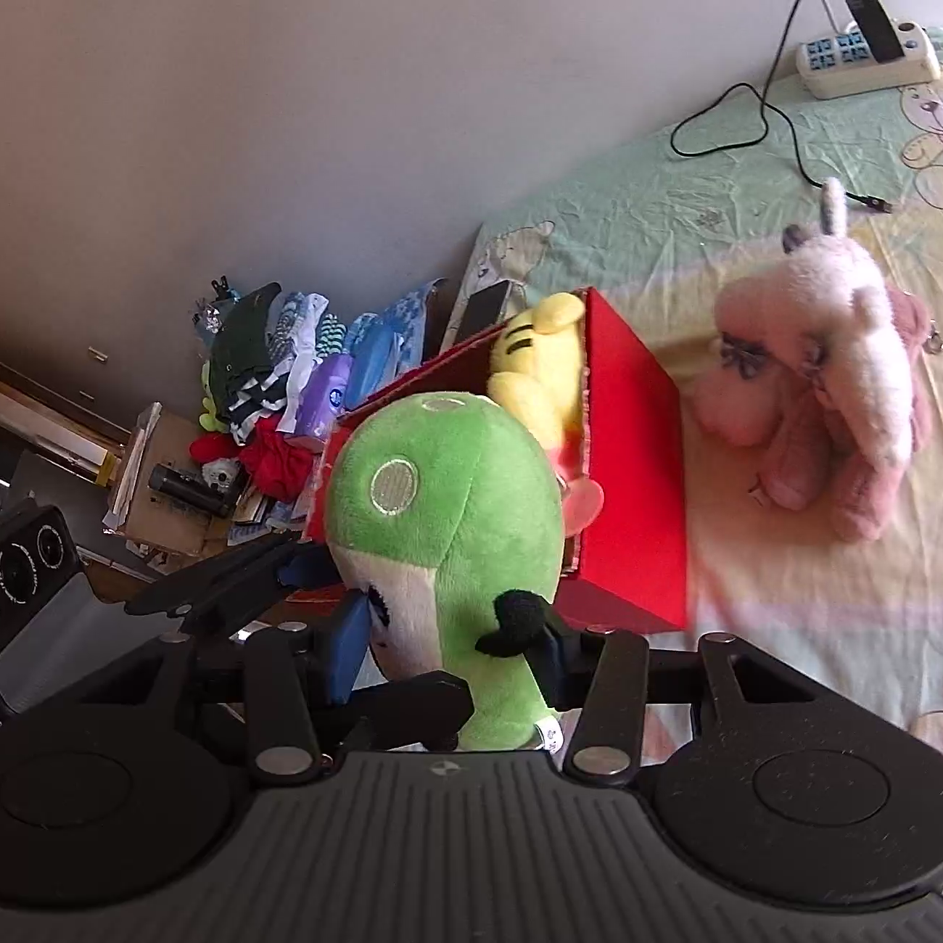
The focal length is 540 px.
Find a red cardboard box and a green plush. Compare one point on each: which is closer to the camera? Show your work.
Red cardboard box: pixel (625, 571), depth ≈ 26.6 cm
Green plush: pixel (444, 515), depth ≈ 12.7 cm
Compare the depths: 12.7 < 26.6
Closer: green plush
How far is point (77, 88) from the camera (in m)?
0.587
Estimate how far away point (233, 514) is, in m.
1.132
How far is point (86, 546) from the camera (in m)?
3.432
